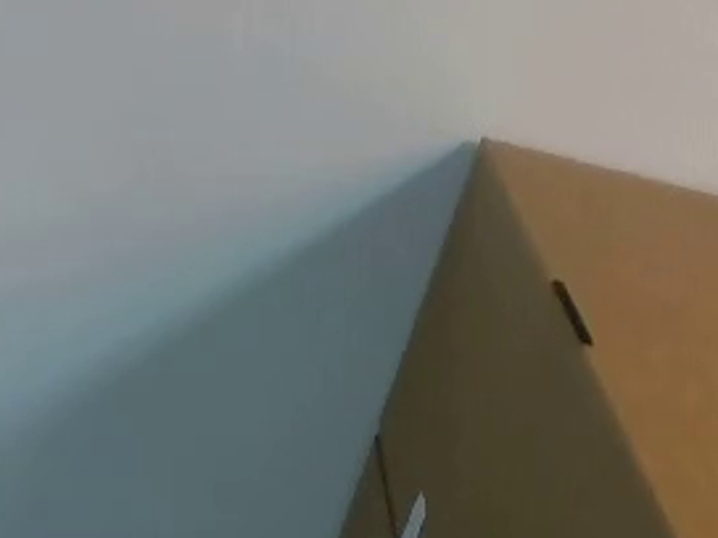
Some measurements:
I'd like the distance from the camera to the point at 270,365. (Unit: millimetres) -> Approx. 656 millimetres.
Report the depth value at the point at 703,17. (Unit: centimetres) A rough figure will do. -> Approx. 60 centimetres.
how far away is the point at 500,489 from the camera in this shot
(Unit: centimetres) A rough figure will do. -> Approx. 52 centimetres.
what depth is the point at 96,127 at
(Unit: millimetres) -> Approx. 601 millimetres.
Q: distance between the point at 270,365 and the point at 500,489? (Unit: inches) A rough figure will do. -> Approx. 6 inches.
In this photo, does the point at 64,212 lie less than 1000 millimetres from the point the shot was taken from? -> Yes.
